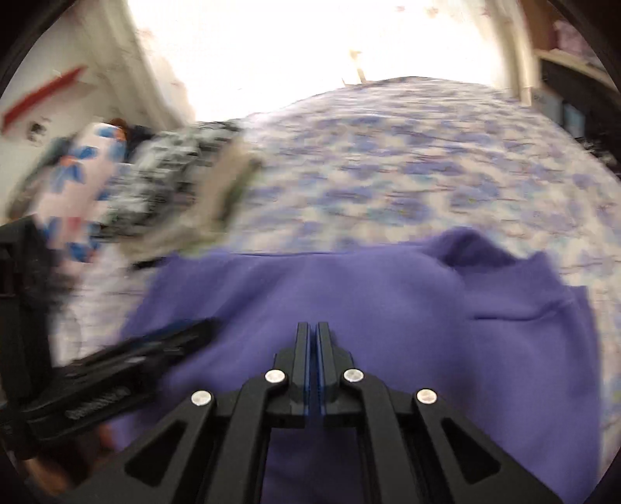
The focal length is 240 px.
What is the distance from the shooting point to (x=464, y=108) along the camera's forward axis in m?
0.396

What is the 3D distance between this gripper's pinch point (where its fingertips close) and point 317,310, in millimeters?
17

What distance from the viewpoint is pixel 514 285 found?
0.137 meters

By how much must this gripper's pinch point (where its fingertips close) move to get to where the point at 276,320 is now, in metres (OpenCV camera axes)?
(-0.024, -0.002, 0.019)

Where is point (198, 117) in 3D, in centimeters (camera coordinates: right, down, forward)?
(-67.5, -89.6, 109.8)

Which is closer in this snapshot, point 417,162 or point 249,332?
point 249,332

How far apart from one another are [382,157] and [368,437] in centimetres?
39.7

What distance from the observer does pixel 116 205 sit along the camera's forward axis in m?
0.321

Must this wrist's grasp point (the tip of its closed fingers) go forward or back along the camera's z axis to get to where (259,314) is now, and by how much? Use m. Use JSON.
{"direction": "forward", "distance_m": 0.036}

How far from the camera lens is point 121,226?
1.044 ft

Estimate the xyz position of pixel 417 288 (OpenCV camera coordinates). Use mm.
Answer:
(59, 12, 124)

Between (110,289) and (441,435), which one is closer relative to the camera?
(441,435)

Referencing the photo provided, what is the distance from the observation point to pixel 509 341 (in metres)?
0.106

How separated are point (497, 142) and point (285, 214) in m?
0.408

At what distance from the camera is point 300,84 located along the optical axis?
948 millimetres

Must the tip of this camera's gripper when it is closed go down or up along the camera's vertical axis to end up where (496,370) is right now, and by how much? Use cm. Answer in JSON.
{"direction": "down", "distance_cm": 2.3}

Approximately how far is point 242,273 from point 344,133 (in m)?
0.414

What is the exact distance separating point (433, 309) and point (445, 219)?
0.169m

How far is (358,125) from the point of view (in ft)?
1.501

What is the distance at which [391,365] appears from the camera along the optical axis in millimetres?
101

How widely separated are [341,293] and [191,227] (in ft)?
0.868

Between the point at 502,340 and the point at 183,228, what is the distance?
15.06 inches

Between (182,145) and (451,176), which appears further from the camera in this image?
(182,145)

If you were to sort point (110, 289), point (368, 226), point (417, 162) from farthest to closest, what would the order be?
point (110, 289)
point (417, 162)
point (368, 226)

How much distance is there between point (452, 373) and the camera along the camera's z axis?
3.61 inches

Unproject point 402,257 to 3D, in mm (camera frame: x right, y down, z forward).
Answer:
(58, -6, 144)

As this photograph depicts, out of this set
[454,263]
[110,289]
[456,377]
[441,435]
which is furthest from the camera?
[110,289]
